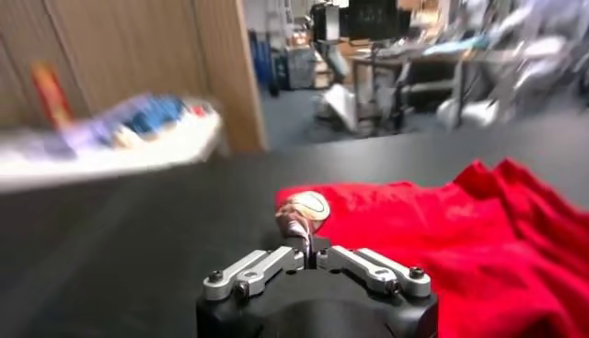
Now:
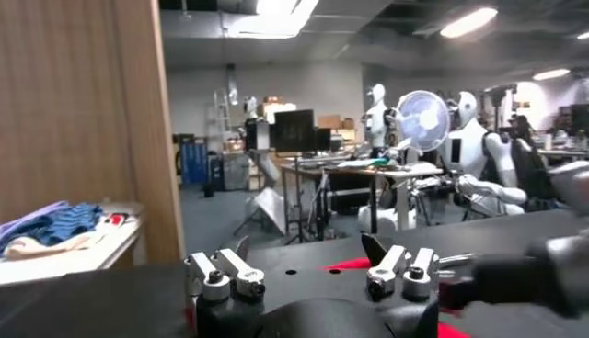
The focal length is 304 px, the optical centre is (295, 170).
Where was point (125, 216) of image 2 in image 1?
[205, 108]
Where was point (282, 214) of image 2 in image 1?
[351, 112]
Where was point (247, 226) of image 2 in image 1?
[316, 125]
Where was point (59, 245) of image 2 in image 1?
[151, 133]
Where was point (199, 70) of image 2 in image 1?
out of view
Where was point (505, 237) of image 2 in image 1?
out of view
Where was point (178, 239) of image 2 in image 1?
[258, 131]
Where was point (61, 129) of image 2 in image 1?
[131, 20]
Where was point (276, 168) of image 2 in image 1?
[346, 62]
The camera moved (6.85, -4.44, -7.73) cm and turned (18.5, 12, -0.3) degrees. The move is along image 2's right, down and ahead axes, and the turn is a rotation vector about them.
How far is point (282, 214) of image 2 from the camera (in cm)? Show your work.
Same point in image 1: (351, 112)
Lens distortion: small
With the camera's turn undone = (351, 112) rotated by (-18.5, -12, 0.3) degrees = (286, 212)
Disparity in x = 286 - 282 = 4 px, too small to triangulate
Depth ≈ 338.7 cm
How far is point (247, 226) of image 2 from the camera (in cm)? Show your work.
Same point in image 1: (316, 125)
Lens distortion: small
With the camera's turn undone = (316, 125) rotated by (-18.5, -12, 0.3) degrees = (251, 224)
Disparity in x = 251 - 247 = 4 px, too small to triangulate
Depth ≈ 367.1 cm
